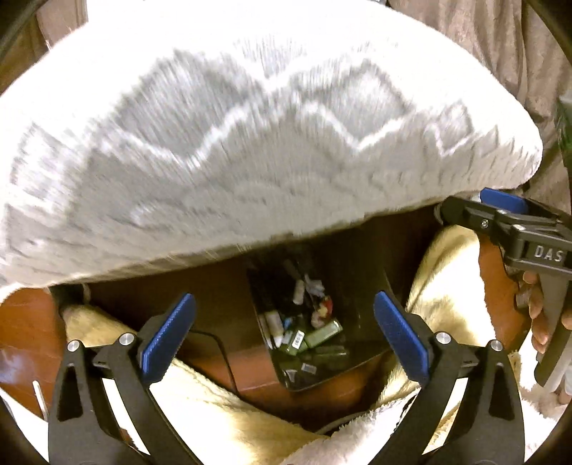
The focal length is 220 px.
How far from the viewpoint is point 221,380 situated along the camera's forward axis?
38.3cm

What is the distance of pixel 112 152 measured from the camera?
0.248 feet

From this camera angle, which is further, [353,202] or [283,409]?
[283,409]

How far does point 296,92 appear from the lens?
0.309 feet

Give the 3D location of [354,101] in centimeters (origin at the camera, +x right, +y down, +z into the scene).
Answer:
(3.8, -7.3, 10.5)

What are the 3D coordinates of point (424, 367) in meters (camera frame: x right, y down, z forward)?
(0.051, 0.050, 0.058)

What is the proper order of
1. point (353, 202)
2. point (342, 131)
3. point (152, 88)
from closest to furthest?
point (152, 88), point (342, 131), point (353, 202)

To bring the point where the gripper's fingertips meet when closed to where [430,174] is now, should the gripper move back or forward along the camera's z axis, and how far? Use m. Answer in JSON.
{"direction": "forward", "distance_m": 0.042}

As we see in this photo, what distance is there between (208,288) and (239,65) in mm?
457

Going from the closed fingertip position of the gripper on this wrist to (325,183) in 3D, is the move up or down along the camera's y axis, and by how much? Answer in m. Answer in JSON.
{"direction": "up", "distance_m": 0.067}

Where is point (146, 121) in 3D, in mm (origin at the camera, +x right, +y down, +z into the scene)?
(-64, -50, 77)

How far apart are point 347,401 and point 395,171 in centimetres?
48.8

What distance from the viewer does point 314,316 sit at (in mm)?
452

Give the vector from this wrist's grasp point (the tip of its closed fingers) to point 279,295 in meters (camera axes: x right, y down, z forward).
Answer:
(-0.015, 0.105, 0.334)

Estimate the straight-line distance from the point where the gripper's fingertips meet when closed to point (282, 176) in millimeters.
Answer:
67

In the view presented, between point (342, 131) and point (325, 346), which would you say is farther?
point (325, 346)

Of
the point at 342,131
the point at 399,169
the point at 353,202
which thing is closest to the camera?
the point at 342,131

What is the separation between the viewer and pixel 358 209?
18.7 cm

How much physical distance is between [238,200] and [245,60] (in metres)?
0.08

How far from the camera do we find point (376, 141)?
127 mm

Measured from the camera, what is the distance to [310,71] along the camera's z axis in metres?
0.09

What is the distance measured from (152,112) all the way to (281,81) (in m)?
0.06

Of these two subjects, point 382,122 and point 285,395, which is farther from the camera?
point 285,395

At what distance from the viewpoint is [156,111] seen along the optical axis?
77mm

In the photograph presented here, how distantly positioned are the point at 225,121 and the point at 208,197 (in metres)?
0.05

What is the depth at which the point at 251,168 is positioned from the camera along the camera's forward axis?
118mm
